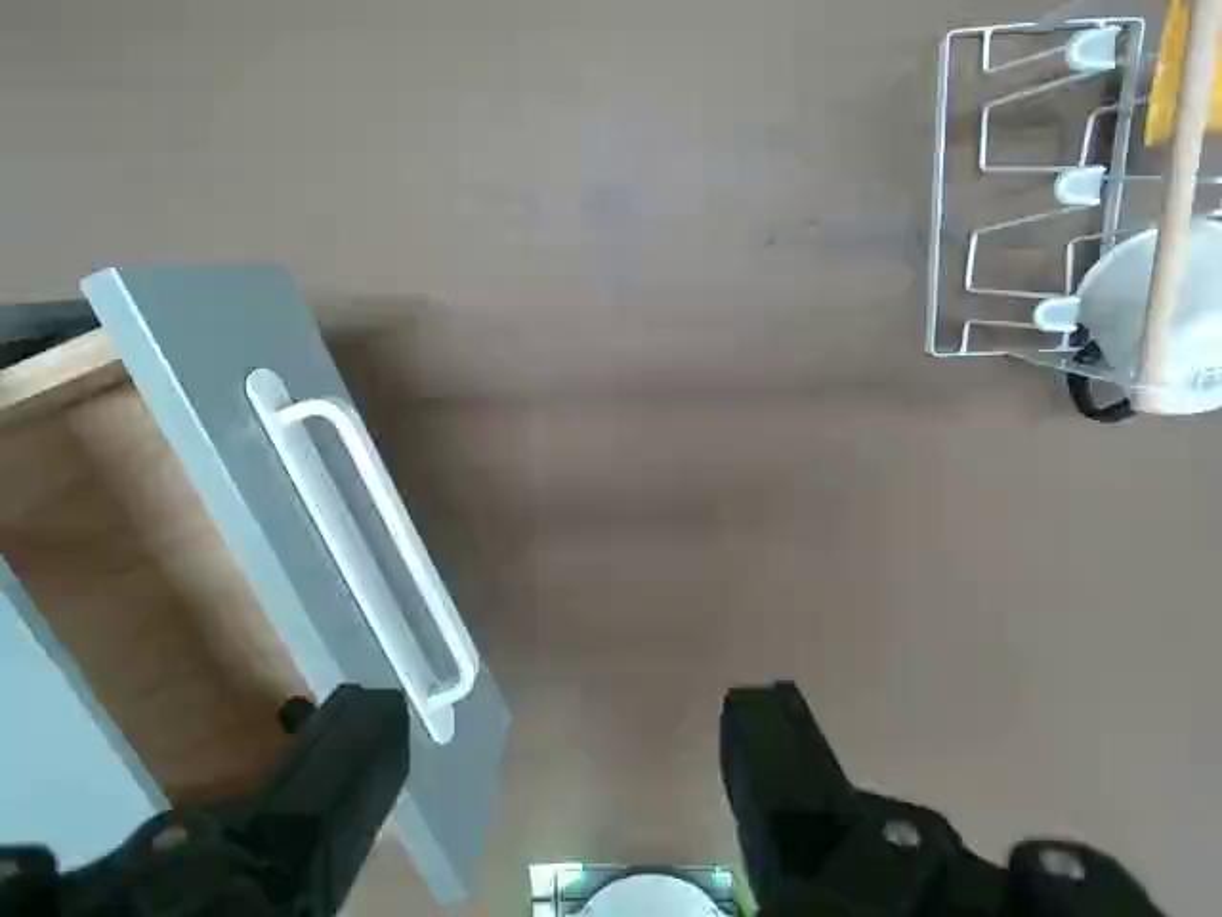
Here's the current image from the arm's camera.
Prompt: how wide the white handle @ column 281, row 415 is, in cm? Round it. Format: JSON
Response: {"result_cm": 4}

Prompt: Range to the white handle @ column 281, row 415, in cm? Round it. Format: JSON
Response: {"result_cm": 33}

